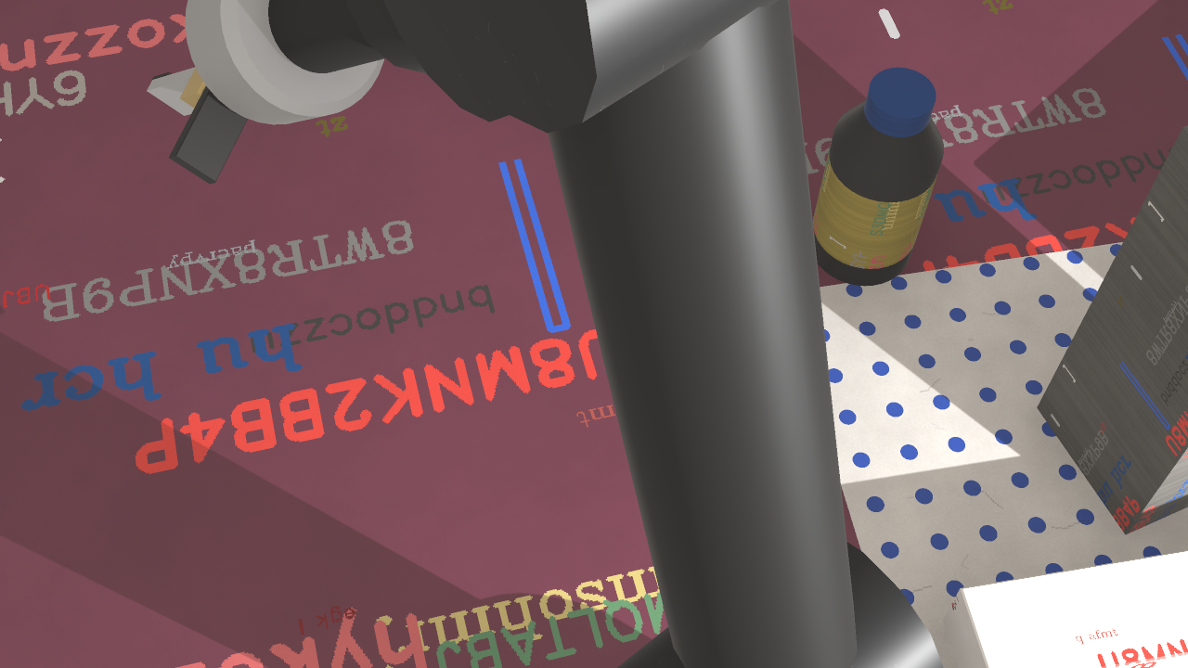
[request] What's the straight distance from the point at column 354, row 605 over to the bottle near column 878, row 180? A rough figure will do. Tell me briefly.
[reply] Best guess: 30 cm.
[request] how far the point at column 677, row 19 from the point at column 705, row 291
A rough figure will do. Tell me briefly.
[reply] approx 8 cm
[request] What distance separates the point at column 1172, row 307 from the camera? A rough figure will do. Tell me briefly.
[reply] About 62 cm from the camera.
